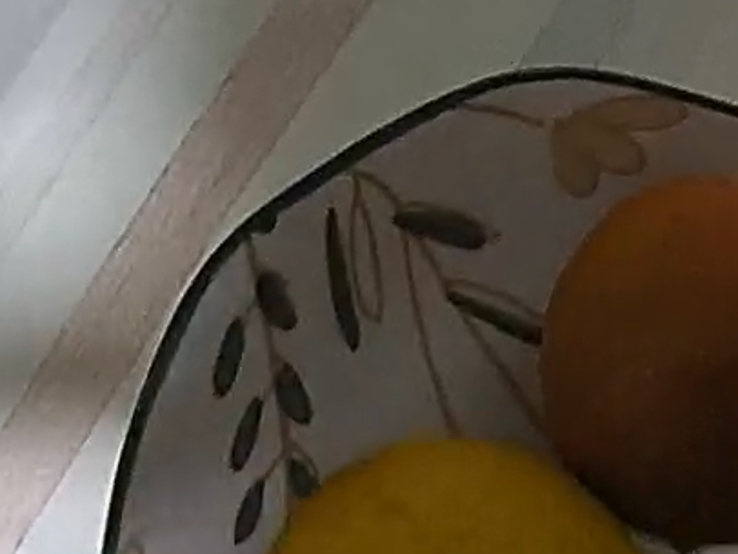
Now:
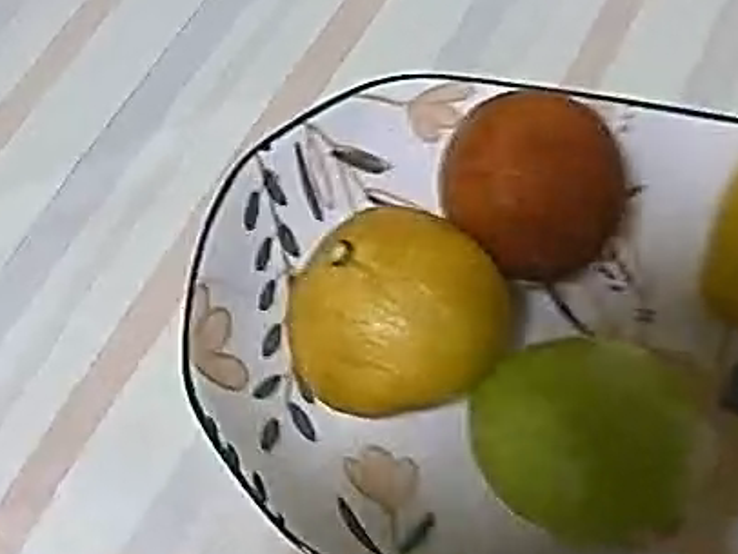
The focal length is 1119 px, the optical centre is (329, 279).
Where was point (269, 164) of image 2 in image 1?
[271, 257]
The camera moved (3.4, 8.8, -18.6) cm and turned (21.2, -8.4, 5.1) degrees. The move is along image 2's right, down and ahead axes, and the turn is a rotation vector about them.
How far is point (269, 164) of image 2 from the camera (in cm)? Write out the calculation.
Match in image 1: (271, 257)
Lens distortion: small
With the camera's turn undone = (271, 257) rotated by (-21.2, 8.4, -5.1) degrees = (456, 687)
Shift in y = 687 - 164 = 523 px
Pixels from centre = 687 - 279 = 408 px
Depth = (focal length · move down - pixels from centre · move ahead) / shift = (1119 · 8.8 - 408 · (-18.6)) / 523 = (9847.2 - (-7588.8)) / 523 = 17436 / 523 = 33.3 cm
